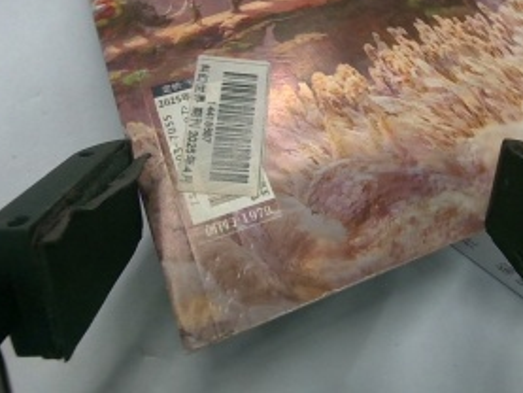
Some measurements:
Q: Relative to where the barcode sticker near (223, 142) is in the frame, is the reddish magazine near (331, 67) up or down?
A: up
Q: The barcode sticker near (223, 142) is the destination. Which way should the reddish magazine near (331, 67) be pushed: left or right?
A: left
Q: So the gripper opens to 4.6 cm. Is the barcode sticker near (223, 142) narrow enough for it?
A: yes
